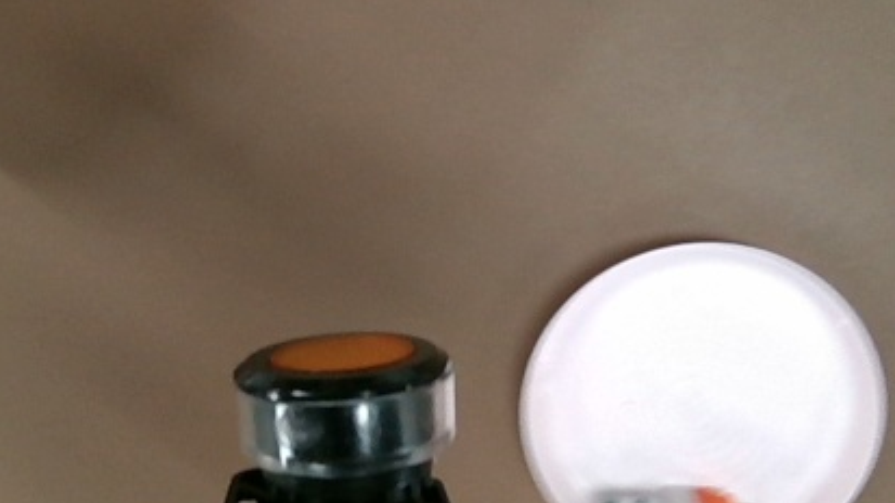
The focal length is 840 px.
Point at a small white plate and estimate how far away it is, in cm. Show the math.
Location: (703, 363)
Endpoints: (521, 408), (885, 408)
Apparent size = 885 - 521 = 364 px
True size: about 19.0 cm
Depth = focal length * true size / apparent size = 840 * 19.0 / 364 = 43.8 cm
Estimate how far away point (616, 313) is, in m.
0.455
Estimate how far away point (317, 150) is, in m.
0.467
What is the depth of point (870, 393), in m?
0.437
